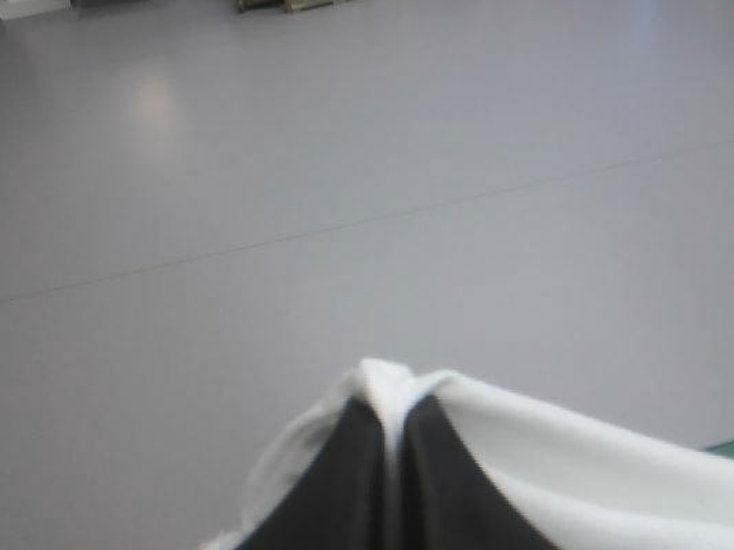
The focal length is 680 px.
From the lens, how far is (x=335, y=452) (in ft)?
0.309

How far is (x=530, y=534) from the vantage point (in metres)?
0.076

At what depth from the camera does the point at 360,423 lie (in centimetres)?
10.4

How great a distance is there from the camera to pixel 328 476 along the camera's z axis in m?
0.088

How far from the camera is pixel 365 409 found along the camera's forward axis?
0.110 metres

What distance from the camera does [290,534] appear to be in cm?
7.6

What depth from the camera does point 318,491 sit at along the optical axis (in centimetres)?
8.5

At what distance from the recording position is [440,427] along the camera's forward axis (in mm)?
103
